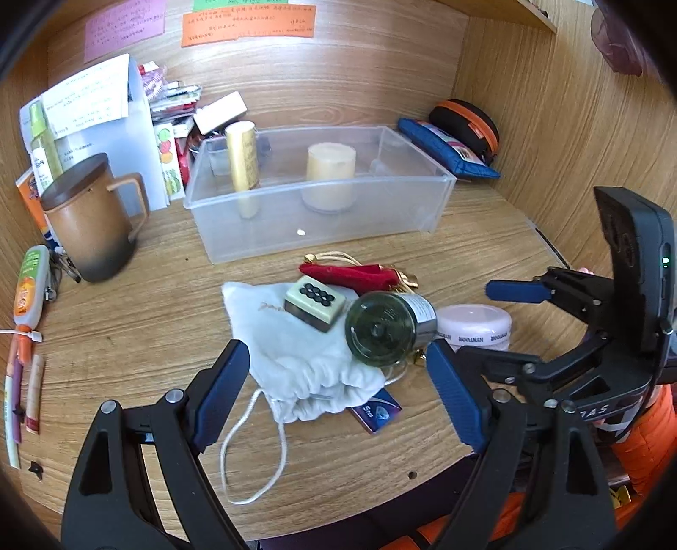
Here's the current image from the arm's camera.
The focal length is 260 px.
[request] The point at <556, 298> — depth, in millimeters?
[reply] 152 millimeters
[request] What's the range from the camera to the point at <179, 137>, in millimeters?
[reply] 251 millimeters
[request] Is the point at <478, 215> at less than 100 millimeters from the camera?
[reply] no
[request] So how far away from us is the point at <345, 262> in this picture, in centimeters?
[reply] 25.0 centimeters
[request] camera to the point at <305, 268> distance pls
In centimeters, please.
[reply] 21.1 centimeters
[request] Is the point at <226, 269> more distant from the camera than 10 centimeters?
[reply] yes
